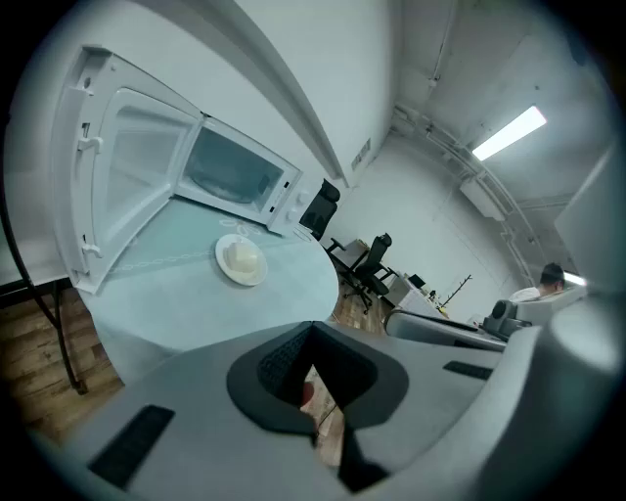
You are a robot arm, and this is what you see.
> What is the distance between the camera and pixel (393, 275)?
approx. 2640 millimeters
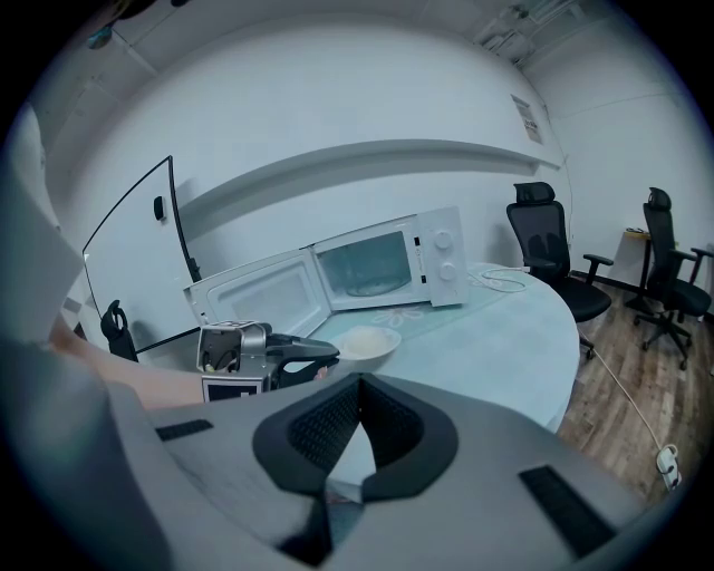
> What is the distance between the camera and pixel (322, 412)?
approx. 65 millimeters
